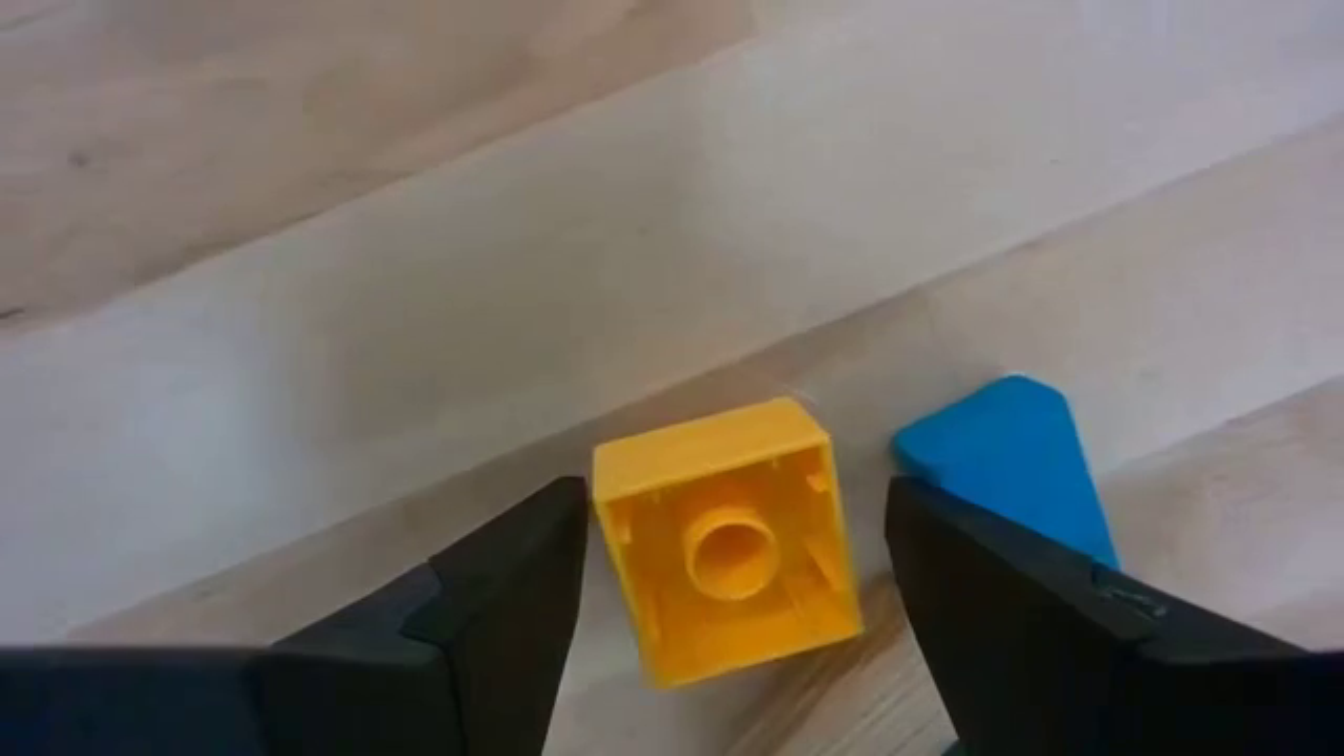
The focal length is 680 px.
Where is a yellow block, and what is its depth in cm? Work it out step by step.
Location: (717, 494)
Endpoints: (698, 421), (759, 659)
Size in the image = √((759 − 698)² + (659 − 421)²) = 246 px
Actual size ≈ 3.5 cm
Depth = focal length × actual size ÷ size in the image = 680 × 3.5 ÷ 246 = 9.7 cm
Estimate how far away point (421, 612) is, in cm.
6.4
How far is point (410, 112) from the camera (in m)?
0.09
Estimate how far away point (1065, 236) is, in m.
0.11
